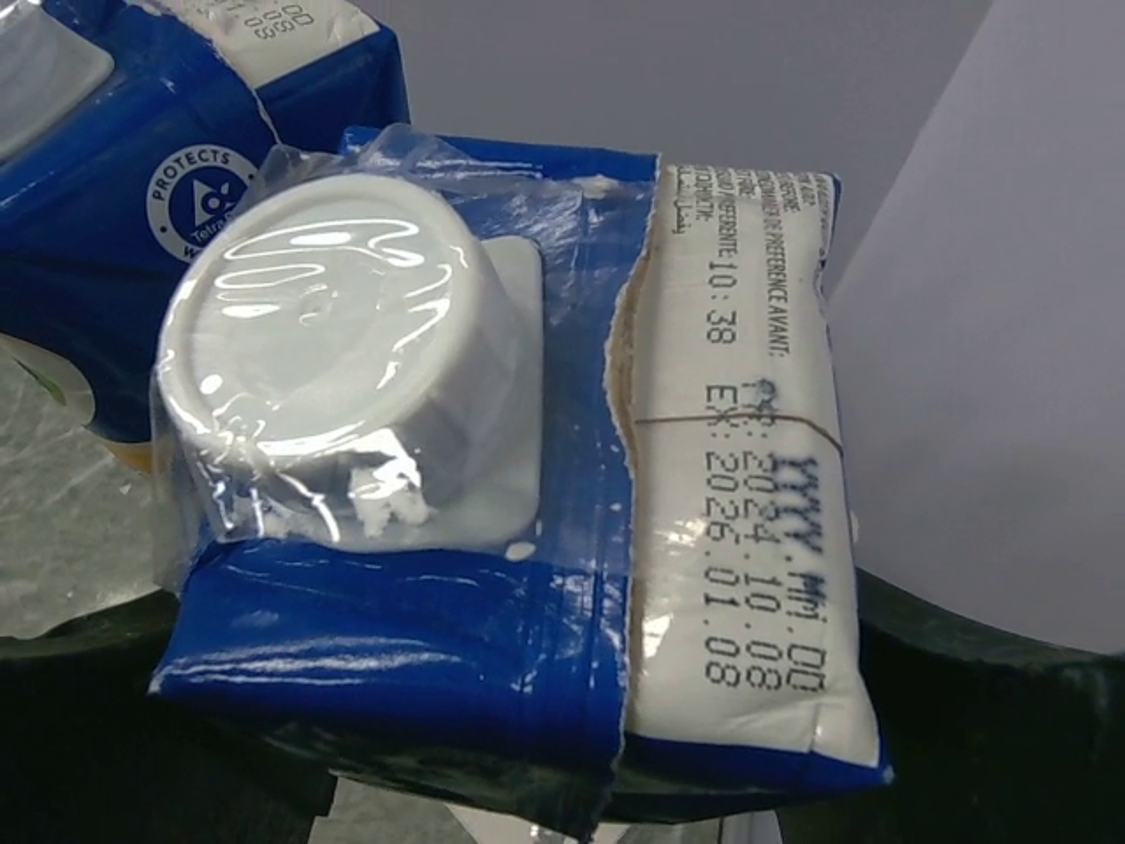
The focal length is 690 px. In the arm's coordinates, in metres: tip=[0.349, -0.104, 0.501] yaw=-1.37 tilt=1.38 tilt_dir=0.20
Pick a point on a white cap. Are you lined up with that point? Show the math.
White cap: pixel (341, 338)
Going straight down, the gripper lands at: (551, 504)
Offset right in the image ≈ -0.018 m
Offset up in the image ≈ -0.021 m (measured in the arm's xy plane; from this camera angle, the point appears above the landing spot)
Image right, in the arm's axes = (cos(yaw), sin(yaw)) = (cos(-1.37), sin(-1.37)) = (0.199, -0.980)
Image up, in the arm's axes = (-sin(yaw), cos(yaw)) = (0.980, 0.199)
Move = offset right · image right + offset up · image up = -0.018 · (0.199, -0.980) + (-0.021) · (0.980, 0.199) = (-0.024, 0.013) m
Goal = tip + move = (0.349, -0.104) + (-0.024, 0.013) = (0.325, -0.091) m
Length of the move = √((-0.024)² + 0.013²) = 0.027 m
Lined up (within 0.02 m)? 0.027 ≥ 0.02, so no
